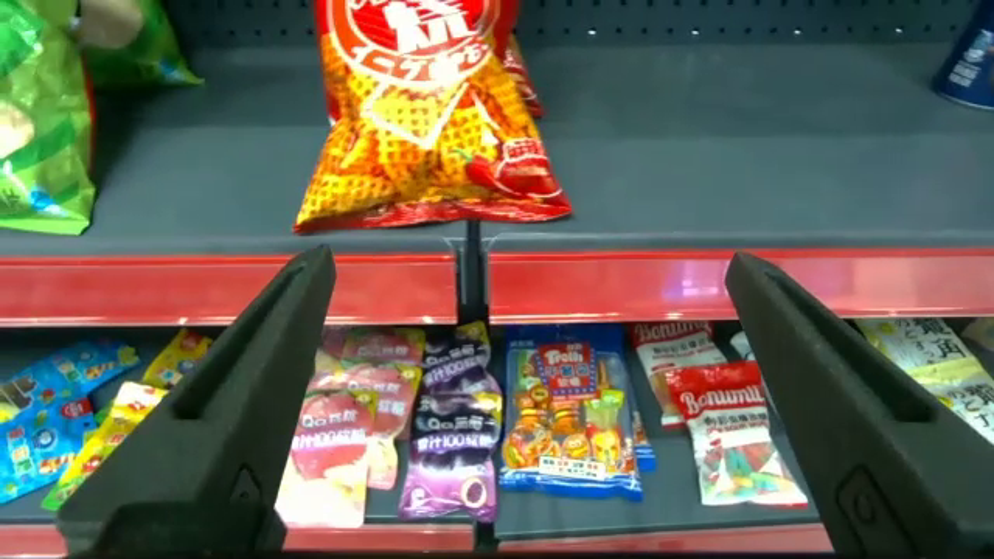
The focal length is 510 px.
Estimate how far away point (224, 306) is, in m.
0.24
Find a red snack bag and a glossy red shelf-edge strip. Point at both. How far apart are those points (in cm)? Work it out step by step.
Red snack bag: at (716, 390), depth ≈ 54.6 cm
Glossy red shelf-edge strip: at (872, 281), depth ≈ 23.8 cm
Difference across the image ≈ 12.7 cm
Depth difference = 54.6 − 23.8 = 30.8 cm
Straight-line distance = √(difference across the image² + depth difference²) = √(12.7² + 30.8²) = 33.3 cm
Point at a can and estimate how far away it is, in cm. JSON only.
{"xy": [965, 78], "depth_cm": 33.2}
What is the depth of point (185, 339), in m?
0.61
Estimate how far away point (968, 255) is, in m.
0.24
